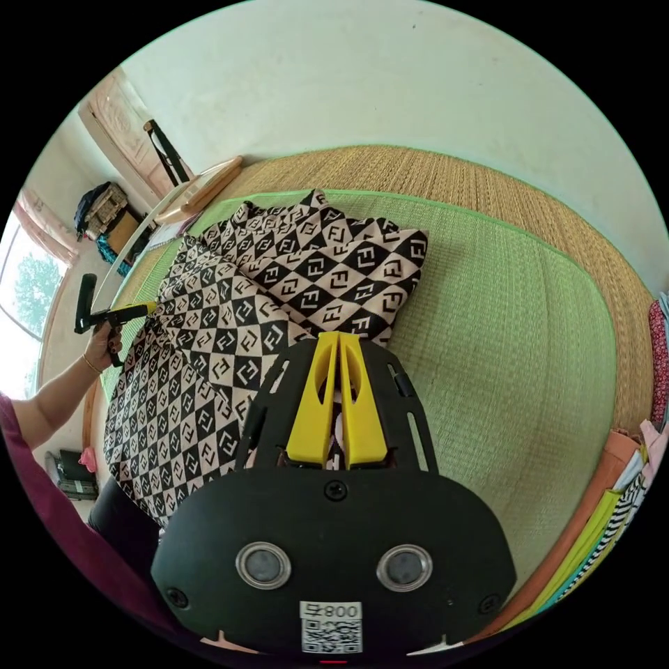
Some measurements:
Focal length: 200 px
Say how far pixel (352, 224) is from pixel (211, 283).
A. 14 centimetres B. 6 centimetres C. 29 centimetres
C.
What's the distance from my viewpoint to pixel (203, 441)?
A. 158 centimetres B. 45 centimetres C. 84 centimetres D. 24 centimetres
D.
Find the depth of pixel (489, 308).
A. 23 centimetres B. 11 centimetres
A.
